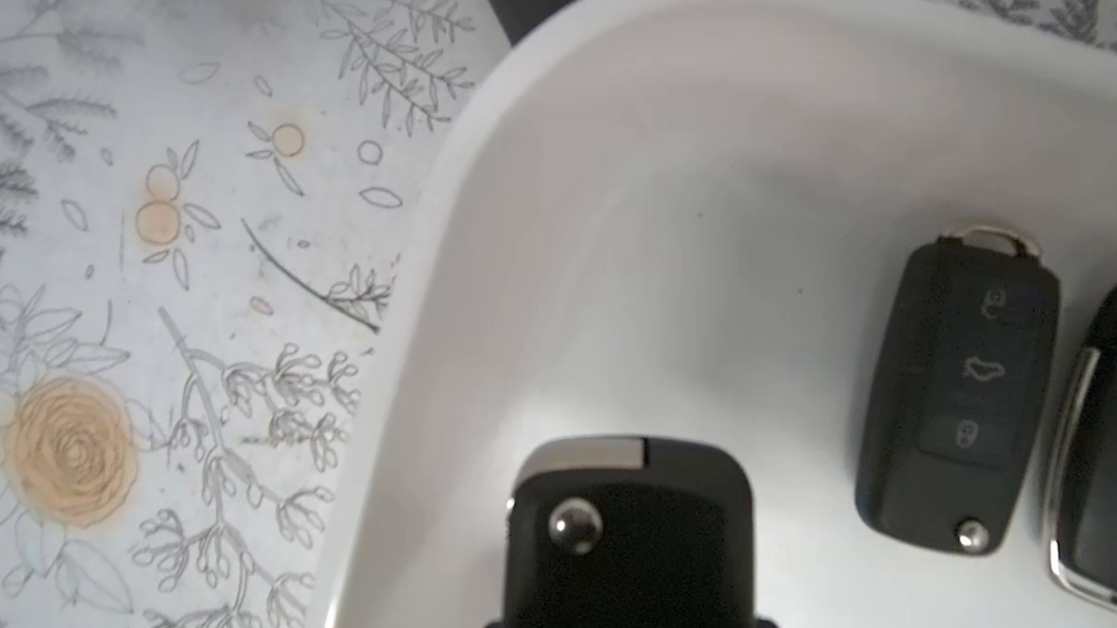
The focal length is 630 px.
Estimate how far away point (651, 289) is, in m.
0.155
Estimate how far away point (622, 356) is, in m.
0.156
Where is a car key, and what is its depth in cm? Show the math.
Position in the image: (951, 423)
Edges: (876, 369), (1040, 405)
Apparent size = sqrt((1040 - 876)**2 + (405 - 369)**2) = 168 px
Real size ~ 3.5 cm
Depth = focal length * real size / apparent size = 630 * 3.5 / 168 = 13.1 cm
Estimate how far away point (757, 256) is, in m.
0.152
